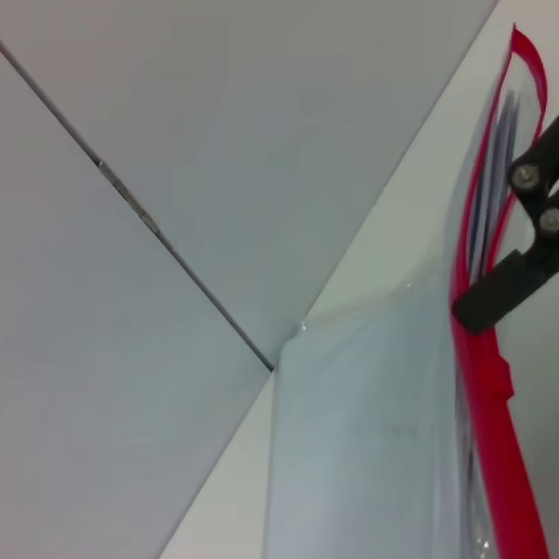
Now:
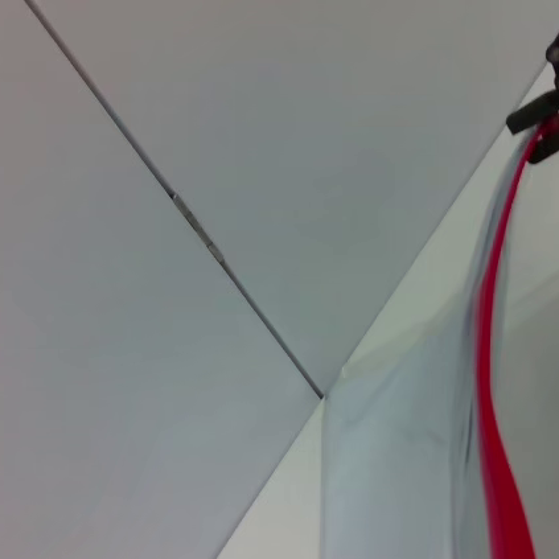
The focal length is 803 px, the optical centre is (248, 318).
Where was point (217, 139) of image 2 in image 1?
[144, 99]
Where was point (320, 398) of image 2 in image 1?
[270, 371]
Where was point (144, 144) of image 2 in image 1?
[62, 106]
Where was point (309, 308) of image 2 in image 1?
[254, 277]
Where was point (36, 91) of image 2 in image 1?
out of view
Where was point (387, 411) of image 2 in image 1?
[339, 381]
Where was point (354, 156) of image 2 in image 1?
[295, 114]
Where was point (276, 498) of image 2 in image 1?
[227, 478]
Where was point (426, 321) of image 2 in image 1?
[376, 286]
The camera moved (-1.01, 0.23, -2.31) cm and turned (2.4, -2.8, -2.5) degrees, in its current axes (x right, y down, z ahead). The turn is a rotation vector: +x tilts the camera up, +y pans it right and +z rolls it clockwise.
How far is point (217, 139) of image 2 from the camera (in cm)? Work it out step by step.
Match in image 1: (144, 99)
Lens distortion: small
Corrected for the turn = (144, 99) rotated by (-2.4, 2.8, 2.5) degrees = (193, 132)
Shift in x = 193 − 217 = -24 px
Pixels from centre = 193 − 248 = -55 px
Depth = (focal length × move right − pixels from centre × move ahead) ÷ shift = (803 × (-1.01) − (-55) × (-2.31)) ÷ (-24) = (-811.03 − 127.05) ÷ (-24) = -938.08 ÷ (-24) = 39.1 cm
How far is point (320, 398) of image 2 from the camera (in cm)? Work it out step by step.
Match in image 1: (270, 371)
Lens distortion: small
Corrected for the turn = (270, 371) rotated by (-2.4, 2.8, 2.5) degrees = (306, 407)
Shift in x = 306 − 320 = -14 px
Pixels from centre = 306 − 248 = 58 px
Depth = (focal length × move right − pixels from centre × move ahead) ÷ shift = (803 × (-1.01) − 58 × (-2.31)) ÷ (-14) = (-811.03 − (-133.98)) ÷ (-14) = -677.05 ÷ (-14) = 48.4 cm
